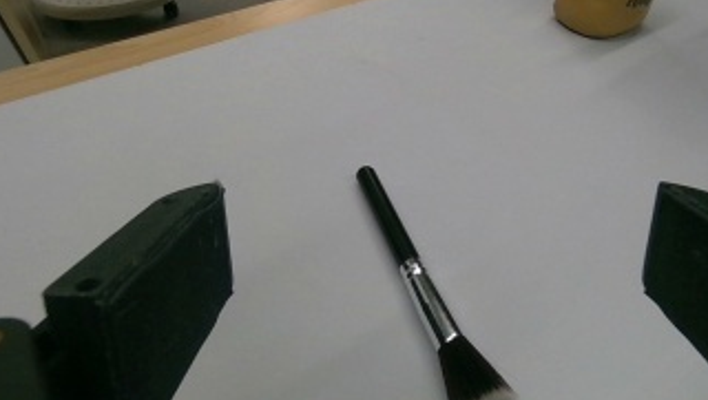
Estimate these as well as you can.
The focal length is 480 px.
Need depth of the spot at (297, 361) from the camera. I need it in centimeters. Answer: It's roughly 21 cm from the lens.
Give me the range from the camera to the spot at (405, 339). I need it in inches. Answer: It's about 9 in away.
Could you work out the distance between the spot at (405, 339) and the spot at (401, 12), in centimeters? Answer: The distance is about 33 cm.
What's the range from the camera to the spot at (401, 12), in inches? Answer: It's roughly 17 in from the lens.
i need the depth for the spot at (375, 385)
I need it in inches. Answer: I'd say 8 in.
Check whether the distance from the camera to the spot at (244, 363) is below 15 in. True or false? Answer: True
